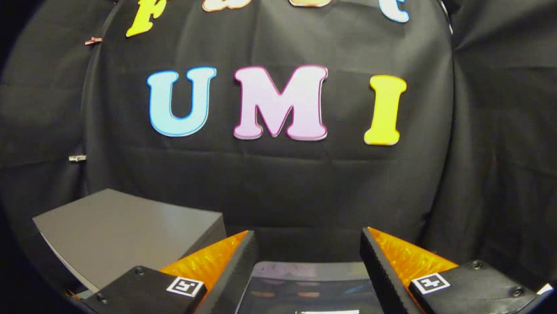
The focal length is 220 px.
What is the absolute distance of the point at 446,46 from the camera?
0.41 m

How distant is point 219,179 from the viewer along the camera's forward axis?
0.57m

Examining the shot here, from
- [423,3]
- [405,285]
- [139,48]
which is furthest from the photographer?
[139,48]

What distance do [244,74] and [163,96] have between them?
0.25m

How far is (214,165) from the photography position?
1.851ft

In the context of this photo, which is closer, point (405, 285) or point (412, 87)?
point (405, 285)

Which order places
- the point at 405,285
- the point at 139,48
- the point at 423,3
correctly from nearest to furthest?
the point at 405,285 < the point at 423,3 < the point at 139,48

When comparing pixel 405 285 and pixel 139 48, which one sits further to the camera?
pixel 139 48

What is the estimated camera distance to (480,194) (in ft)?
1.42

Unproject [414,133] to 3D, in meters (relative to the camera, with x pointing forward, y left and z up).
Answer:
(0.480, -0.350, 0.068)

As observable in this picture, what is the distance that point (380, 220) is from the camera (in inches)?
21.10

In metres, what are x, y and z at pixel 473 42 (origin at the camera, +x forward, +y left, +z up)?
(0.351, -0.566, 0.389)

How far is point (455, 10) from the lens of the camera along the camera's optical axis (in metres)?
0.35

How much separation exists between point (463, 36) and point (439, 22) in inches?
3.68

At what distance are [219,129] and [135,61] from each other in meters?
0.41

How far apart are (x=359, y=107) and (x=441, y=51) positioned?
0.34 meters

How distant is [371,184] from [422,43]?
1.565 ft

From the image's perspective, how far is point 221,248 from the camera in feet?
0.40

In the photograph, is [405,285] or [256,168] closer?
[405,285]

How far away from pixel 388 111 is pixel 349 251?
468 mm

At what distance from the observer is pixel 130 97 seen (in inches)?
21.42

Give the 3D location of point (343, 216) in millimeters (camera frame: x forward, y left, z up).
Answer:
(547, -171, -187)

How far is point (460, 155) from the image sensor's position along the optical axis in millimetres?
462
